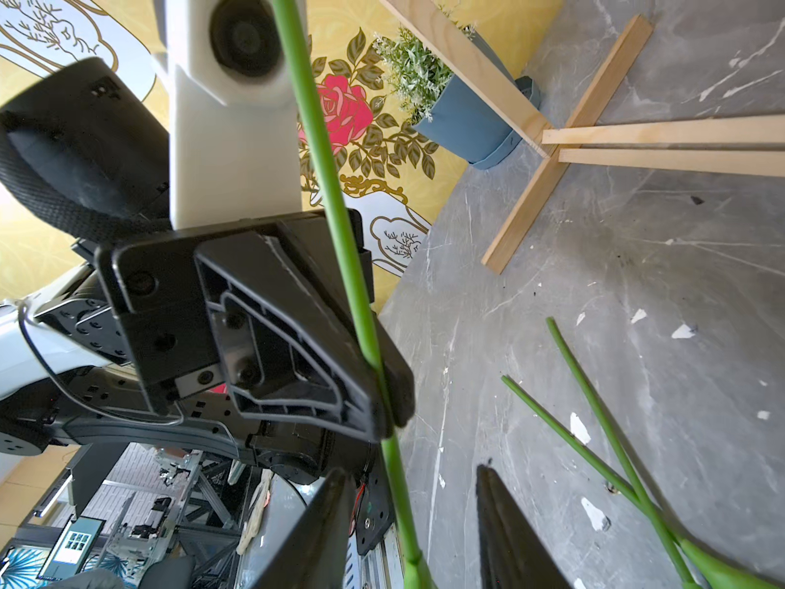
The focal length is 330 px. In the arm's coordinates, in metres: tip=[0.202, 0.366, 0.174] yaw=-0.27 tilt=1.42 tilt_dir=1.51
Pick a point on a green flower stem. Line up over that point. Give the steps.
Green flower stem: at (647, 508)
Going straight down, the gripper lands at: (681, 575)
Error right in the picture ≈ -0.002 m
Error up in the picture ≈ 0.027 m
Picture right, in the arm's axes = (cos(yaw), sin(yaw)) = (cos(-0.27), sin(-0.27)) = (0.964, -0.267)
Picture up, in the arm's axes = (-sin(yaw), cos(yaw)) = (0.267, 0.964)
Move = error right · picture right + error up · picture up = -0.002 · (0.964, -0.267) + 0.027 · (0.267, 0.964) = (0.005, 0.027) m
Target = tip + move = (0.202, 0.366) + (0.005, 0.027) = (0.207, 0.393) m
Distance to move = √(0.005² + 0.027²) = 0.027 m
Lined up to begin with (within 0.02 m)? 0.027 ≥ 0.02, so no
